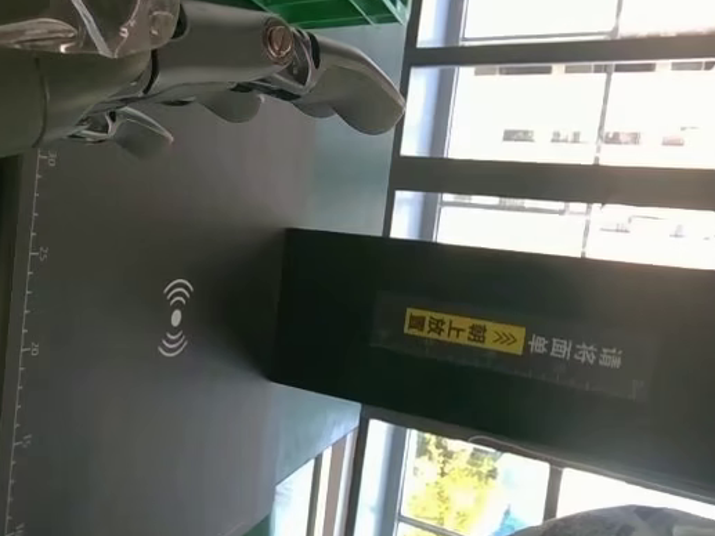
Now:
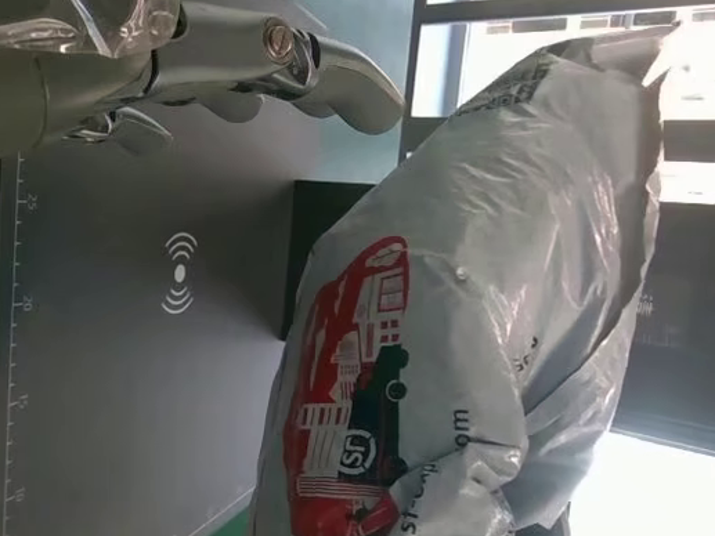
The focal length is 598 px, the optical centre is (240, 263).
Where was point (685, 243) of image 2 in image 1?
[650, 300]
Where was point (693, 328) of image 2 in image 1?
[659, 380]
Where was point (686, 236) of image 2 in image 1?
[652, 294]
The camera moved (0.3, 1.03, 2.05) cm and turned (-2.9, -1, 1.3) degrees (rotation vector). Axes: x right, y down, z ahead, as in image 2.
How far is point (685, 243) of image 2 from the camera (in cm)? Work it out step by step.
In image 1: (650, 300)
Lens distortion: small
Without the rotation = (650, 300) rotated by (2.9, 1, -1.3) degrees = (665, 260)
Shift in x = 665 − 685 = -20 px
Pixels from centre = 665 − 240 = 425 px
Depth = (focal length × move right − pixels from centre × move ahead) ÷ shift = (598 × 0.3 − 425 × 2.05) ÷ (-20) = (179.4 − 871.25) ÷ (-20) = -691.85 ÷ (-20) = 34.6 cm
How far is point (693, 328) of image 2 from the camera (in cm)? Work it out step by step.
In image 1: (659, 380)
Lens distortion: too large to triangulate
Estimated depth ≈ 35.0 cm
